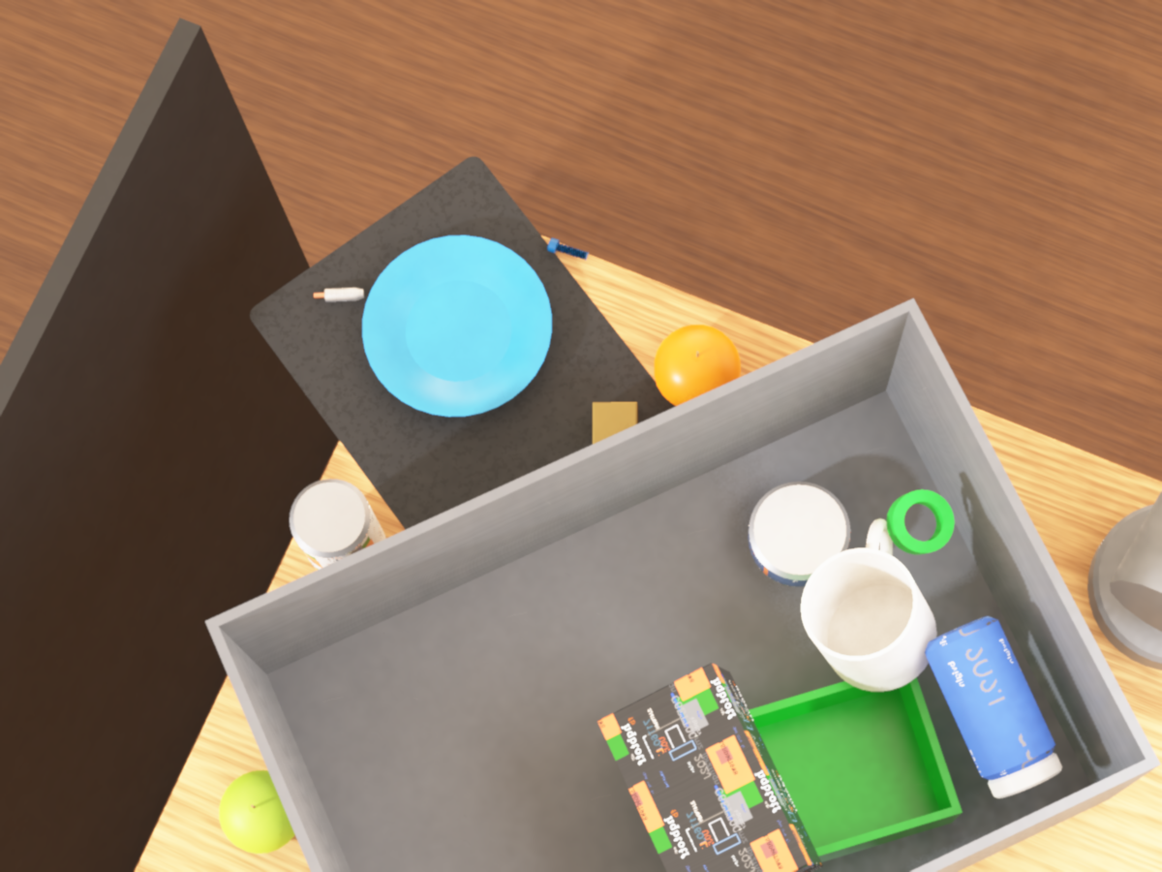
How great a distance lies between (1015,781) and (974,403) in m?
1.207

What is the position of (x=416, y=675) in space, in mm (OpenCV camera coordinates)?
(-139, 202, 1999)

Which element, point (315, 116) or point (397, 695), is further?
point (315, 116)

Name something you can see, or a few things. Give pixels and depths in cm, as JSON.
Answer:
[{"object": "box", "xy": [707, 780], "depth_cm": 182.9}, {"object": "mug", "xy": [869, 615], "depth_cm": 191.8}]

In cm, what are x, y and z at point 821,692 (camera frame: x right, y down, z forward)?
(19.4, 20.6, 190.6)

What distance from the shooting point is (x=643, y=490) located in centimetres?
199.5

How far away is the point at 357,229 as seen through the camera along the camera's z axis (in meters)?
3.077

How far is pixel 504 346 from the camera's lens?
2073mm

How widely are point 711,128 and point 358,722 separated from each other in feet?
4.349

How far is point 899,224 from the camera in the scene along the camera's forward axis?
3.048 meters

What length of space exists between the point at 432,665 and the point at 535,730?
10.4 centimetres

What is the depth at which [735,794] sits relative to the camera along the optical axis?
1822 mm

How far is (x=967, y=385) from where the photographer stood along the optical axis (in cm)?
298.7

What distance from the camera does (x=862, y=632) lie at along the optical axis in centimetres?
191.5

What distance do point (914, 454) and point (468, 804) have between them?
1.584 feet

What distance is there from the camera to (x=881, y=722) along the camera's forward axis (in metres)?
1.970

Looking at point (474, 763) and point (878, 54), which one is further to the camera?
point (878, 54)

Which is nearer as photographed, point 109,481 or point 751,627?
point 751,627
